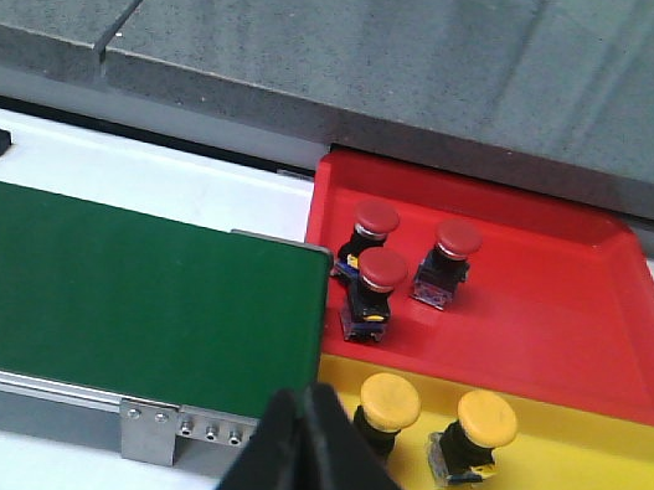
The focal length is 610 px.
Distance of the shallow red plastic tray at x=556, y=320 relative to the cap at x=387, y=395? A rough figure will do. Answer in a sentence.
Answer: In the real scene, the cap at x=387, y=395 and the shallow red plastic tray at x=556, y=320 are separated by 10 inches, point to point.
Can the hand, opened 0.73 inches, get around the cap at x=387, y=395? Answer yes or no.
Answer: No
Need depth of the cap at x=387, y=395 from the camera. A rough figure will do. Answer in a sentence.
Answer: Looking through the camera, the cap at x=387, y=395 is about 15 inches away.
